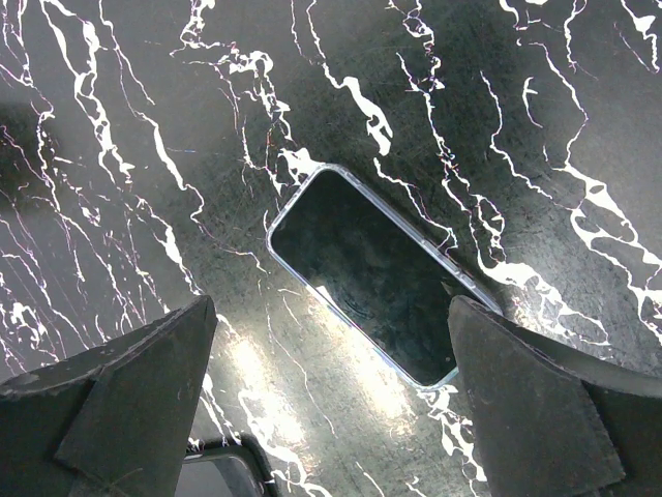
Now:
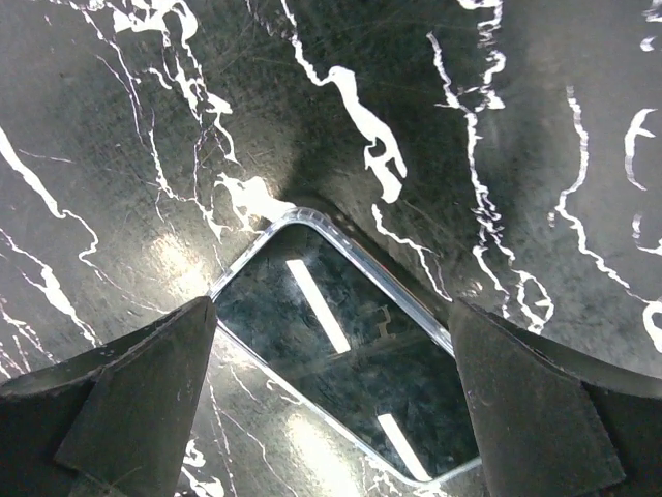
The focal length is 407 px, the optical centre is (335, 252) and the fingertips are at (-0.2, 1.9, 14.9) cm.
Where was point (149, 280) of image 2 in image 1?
[232, 228]
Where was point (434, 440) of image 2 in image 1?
[432, 340]
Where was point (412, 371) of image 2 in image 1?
[409, 276]
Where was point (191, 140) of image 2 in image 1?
[266, 129]
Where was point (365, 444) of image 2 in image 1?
[381, 350]
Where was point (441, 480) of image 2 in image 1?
[442, 382]
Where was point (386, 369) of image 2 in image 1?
[390, 276]
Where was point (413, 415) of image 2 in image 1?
[413, 317]
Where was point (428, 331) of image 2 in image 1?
[417, 241]
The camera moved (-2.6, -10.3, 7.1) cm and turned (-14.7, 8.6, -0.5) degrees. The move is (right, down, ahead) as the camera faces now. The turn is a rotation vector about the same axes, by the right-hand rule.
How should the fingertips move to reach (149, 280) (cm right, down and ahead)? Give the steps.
Same point in image 1: (232, 228)
Lens distortion: small
Corrected for the turn = (232, 228) rotated by (14.7, -8.6, 0.5) degrees = (157, 113)
Disparity in y = 113 - 280 = -167 px
Pixels from centre = 113 - 252 = -139 px
Depth = (focal length * move down - pixels from centre * move ahead) / disparity = (407 * (-10.3) - (-139) * 7.1) / (-167) = (-4192.1 - (-986.9)) / (-167) = -3205.2 / (-167) = 19.2 cm
Right of the camera = (x - centre x) * depth / focal length = (149 - 335) * 19.2 / 407 = -8.8 cm
Down from the camera = (y - centre y) * depth / focal length = (280 - 252) * 19.2 / 407 = 1.3 cm
From the fingertips = (right, down, depth) - fingertips = (-8.8, 1.3, 19.2) - (-0.2, 1.9, 14.9) = (-8.6, -0.6, 4.3) cm
Between the fingers? no
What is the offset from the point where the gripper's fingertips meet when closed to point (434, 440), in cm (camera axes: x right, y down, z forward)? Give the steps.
Same point in image 1: (432, 340)
Lens distortion: small
Corrected for the turn = (432, 340) rotated by (14.7, -8.6, 0.5) degrees = (367, 234)
Disparity in y = 234 - 440 = -206 px
Pixels from centre = 234 - 252 = -18 px
Depth = (focal length * move down - pixels from centre * move ahead) / disparity = (407 * (-10.3) - (-18) * 7.1) / (-206) = (-4192.1 - (-127.8)) / (-206) = -4064.3 / (-206) = 19.7 cm
Right of the camera = (x - centre x) * depth / focal length = (434 - 335) * 19.7 / 407 = 4.8 cm
Down from the camera = (y - centre y) * depth / focal length = (440 - 252) * 19.7 / 407 = 9.1 cm
From the fingertips = (right, down, depth) - fingertips = (4.8, 9.1, 19.7) - (-0.2, 1.9, 14.9) = (5.0, 7.2, 4.8) cm
Between the fingers? no
